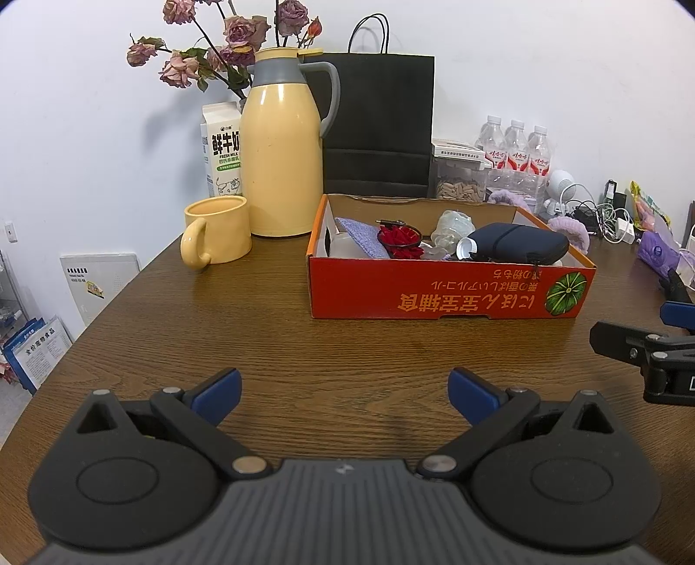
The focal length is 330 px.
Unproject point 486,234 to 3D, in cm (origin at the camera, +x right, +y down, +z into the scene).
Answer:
(17.7, -7.0, 37.9)

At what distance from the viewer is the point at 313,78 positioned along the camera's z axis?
0.535 metres

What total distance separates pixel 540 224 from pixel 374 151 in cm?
34.1

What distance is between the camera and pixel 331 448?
20.6 cm

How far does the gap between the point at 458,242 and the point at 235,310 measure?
0.288m

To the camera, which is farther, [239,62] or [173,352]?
[239,62]

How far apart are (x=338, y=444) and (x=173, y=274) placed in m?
0.347

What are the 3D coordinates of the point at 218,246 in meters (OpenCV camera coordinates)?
(-0.179, -0.061, 0.431)

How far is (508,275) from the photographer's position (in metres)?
0.300

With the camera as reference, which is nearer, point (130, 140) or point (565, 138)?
point (565, 138)

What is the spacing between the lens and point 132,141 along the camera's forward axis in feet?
2.236

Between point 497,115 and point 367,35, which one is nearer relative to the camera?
point 367,35

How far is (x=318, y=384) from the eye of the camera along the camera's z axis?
0.259 metres

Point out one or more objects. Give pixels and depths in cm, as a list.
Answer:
- bare bench (260, 330): 31.8 cm
- red rose (398, 237): 36.8 cm
- red cardboard box (451, 296): 31.5 cm
- navy pouch (518, 243): 32.3 cm

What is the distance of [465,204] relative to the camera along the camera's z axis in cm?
49.2

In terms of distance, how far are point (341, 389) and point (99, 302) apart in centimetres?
114.8

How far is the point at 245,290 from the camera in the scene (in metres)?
0.384

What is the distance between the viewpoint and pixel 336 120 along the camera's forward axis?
57.5cm
